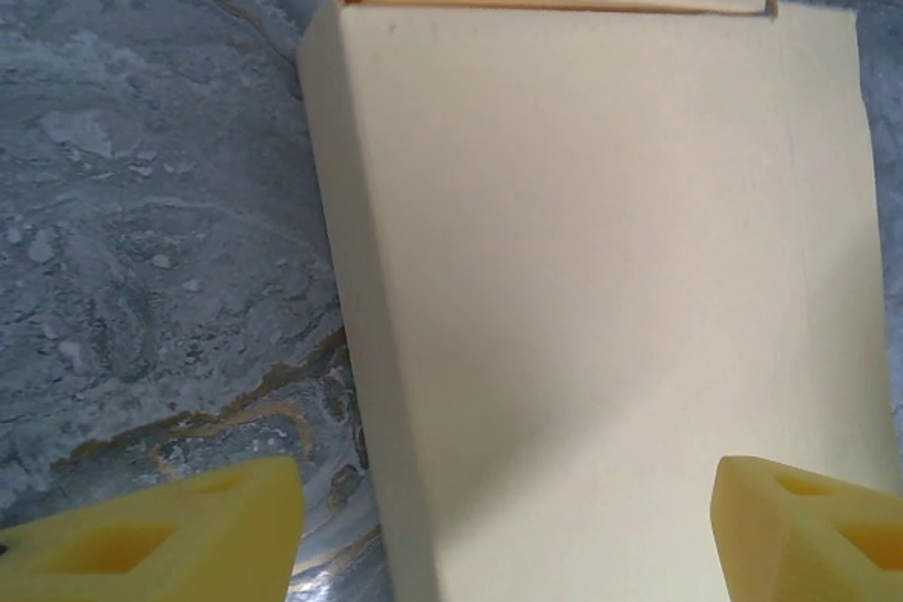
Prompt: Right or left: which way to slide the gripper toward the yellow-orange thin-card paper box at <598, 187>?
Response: Right

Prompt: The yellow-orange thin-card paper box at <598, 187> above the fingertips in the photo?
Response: Yes

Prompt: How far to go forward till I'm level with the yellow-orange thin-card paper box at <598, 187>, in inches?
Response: About 1.7 in

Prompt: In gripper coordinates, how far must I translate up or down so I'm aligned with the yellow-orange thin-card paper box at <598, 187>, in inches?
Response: Up 1.4 in

